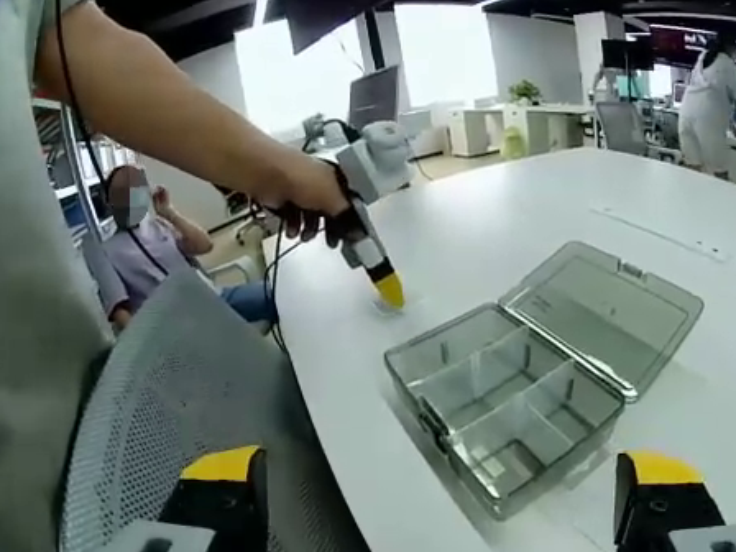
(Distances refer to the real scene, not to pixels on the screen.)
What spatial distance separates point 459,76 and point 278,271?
196.60 inches

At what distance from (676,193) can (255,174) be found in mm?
872

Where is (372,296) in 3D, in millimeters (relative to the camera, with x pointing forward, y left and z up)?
(471, -6, -28)

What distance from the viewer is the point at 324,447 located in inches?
10.68

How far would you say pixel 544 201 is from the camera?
0.644 m

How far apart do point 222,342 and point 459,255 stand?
35.9 centimetres

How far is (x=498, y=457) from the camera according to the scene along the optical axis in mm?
216

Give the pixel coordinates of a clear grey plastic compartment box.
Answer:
(508, 403)

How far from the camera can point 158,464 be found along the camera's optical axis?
0.162 meters

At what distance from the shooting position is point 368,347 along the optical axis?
37.7 centimetres

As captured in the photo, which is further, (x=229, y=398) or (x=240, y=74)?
(x=240, y=74)

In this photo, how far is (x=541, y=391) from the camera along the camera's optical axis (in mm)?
210

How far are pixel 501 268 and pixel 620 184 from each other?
0.525 meters

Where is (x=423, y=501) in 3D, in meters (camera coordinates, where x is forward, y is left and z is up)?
(0.204, -0.033, -0.159)

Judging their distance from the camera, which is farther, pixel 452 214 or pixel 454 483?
pixel 452 214

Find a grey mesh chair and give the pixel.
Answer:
(173, 395)

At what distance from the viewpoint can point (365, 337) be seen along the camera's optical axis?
395 mm

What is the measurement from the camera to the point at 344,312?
454 mm

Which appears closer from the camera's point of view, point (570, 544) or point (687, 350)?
point (570, 544)
